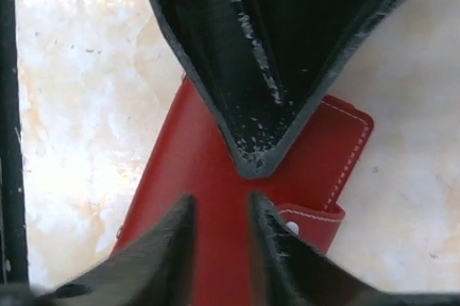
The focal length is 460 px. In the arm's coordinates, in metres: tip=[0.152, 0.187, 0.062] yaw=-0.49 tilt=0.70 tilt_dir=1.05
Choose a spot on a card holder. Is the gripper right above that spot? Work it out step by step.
Card holder: at (191, 167)
Going straight down, the gripper lands at: (220, 165)
Offset right in the image ~ -0.010 m
Offset up in the image ~ 0.005 m
Image right, in the arm's axes = (cos(yaw), sin(yaw)) = (cos(-0.49), sin(-0.49)) = (0.882, -0.471)
Image up, in the arm's axes = (-sin(yaw), cos(yaw)) = (0.471, 0.882)
Move = offset right * image right + offset up * image up = -0.010 * (0.882, -0.471) + 0.005 * (0.471, 0.882) = (-0.006, 0.009) m
Target = tip + move = (0.152, 0.187) + (-0.006, 0.009) = (0.146, 0.196) m
Length of the move = sqrt((-0.006)**2 + 0.009**2) = 0.011 m
Lined up (within 0.02 m)? 0.011 < 0.02, so yes
